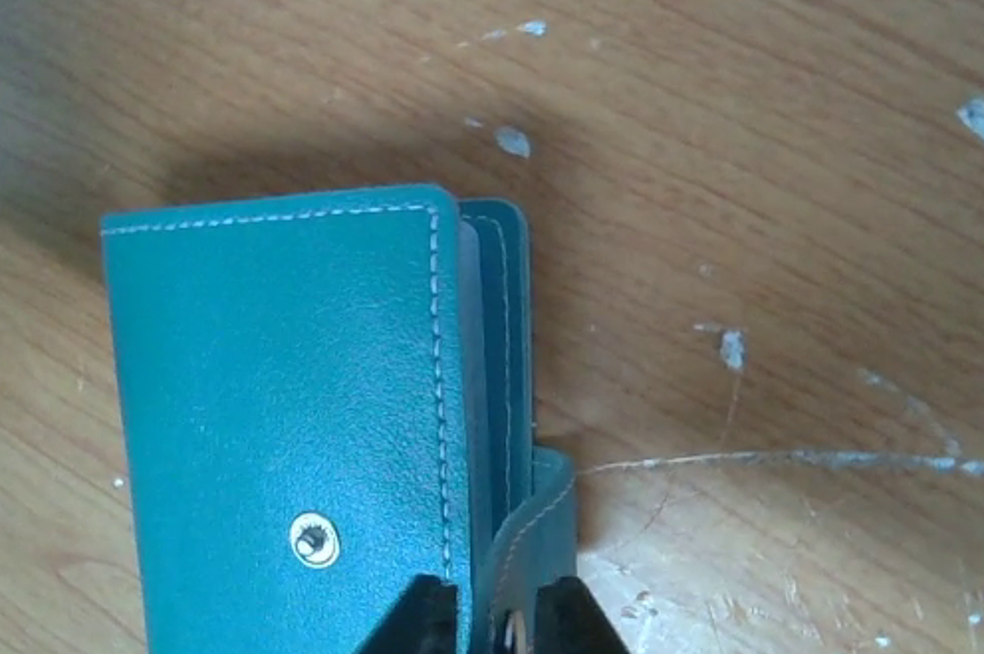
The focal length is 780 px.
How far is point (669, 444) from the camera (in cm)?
12.8
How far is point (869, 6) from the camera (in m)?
0.110
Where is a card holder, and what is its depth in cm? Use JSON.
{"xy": [324, 365], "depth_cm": 11.4}
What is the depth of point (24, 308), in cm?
16.8
